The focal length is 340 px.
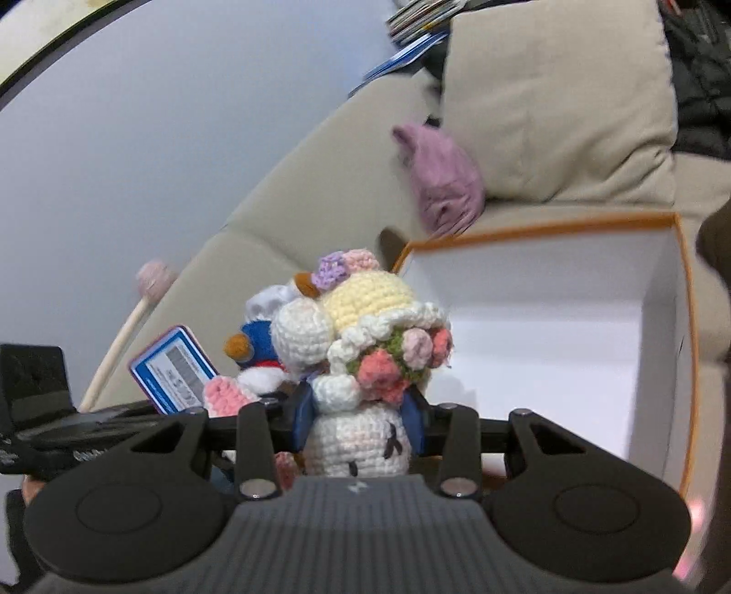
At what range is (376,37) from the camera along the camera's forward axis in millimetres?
888

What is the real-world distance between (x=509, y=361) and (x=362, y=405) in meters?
0.254

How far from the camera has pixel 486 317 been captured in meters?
0.381

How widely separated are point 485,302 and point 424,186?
0.783ft

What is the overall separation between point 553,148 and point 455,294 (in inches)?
10.06

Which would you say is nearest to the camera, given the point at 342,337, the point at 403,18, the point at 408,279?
the point at 342,337

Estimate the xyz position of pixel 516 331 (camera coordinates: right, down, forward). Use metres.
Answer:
(0.166, 0.027, 0.343)

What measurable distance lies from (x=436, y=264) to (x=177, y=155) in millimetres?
574

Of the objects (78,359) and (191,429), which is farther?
(78,359)

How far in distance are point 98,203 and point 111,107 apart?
0.711ft

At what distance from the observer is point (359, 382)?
121mm

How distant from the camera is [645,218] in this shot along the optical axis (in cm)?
19.5

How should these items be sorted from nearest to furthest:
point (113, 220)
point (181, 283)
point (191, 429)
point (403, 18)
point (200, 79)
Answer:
point (191, 429) → point (181, 283) → point (113, 220) → point (200, 79) → point (403, 18)

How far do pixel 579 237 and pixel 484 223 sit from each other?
0.260m

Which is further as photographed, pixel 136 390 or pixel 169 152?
pixel 169 152

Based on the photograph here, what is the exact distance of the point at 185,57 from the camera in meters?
0.553

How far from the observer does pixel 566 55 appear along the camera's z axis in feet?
1.085

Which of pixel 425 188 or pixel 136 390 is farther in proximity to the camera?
pixel 425 188

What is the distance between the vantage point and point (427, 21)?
0.812m

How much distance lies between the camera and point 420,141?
50.8 centimetres

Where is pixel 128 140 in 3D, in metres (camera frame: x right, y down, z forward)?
(-0.476, -0.338, 0.511)

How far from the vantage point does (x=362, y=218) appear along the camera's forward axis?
0.545m

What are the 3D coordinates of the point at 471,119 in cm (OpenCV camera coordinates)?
(17.9, -30.5, 47.8)
